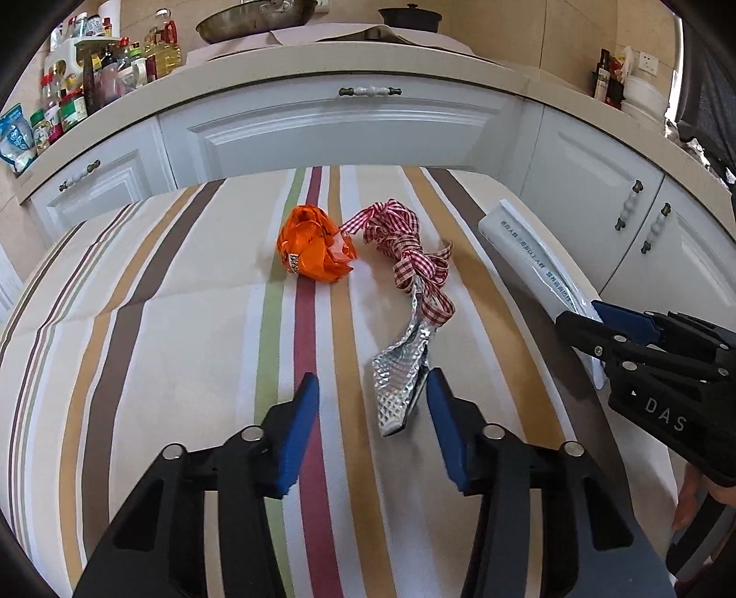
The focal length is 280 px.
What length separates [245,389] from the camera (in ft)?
0.419

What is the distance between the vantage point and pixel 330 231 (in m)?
0.165

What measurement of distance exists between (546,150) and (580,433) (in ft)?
2.209

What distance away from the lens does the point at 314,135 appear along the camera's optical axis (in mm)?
451

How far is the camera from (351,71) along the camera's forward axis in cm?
36.8

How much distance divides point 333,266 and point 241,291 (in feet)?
0.215

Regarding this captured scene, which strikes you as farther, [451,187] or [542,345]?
[451,187]

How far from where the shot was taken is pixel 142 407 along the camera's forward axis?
11.2 centimetres

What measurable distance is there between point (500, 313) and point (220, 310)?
0.581 feet

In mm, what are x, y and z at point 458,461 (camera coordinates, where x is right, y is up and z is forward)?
(25, -44, 71)

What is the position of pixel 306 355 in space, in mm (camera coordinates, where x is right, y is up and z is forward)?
(-34, -24, 143)

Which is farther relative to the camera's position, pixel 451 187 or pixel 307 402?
pixel 451 187

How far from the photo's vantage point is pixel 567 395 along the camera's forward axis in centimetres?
12.8

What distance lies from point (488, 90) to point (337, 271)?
62.1cm

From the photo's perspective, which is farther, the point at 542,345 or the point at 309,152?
the point at 309,152

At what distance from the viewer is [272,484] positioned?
61mm

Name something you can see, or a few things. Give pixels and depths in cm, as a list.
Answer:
- silver foil wrapper [400,377]: 12.3 cm
- striped counter [184,285]: 17.4 cm
- crumpled orange wrapper [313,249]: 15.9 cm
- red checked ribbon [405,253]: 16.7 cm

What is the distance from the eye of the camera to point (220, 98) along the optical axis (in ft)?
1.076
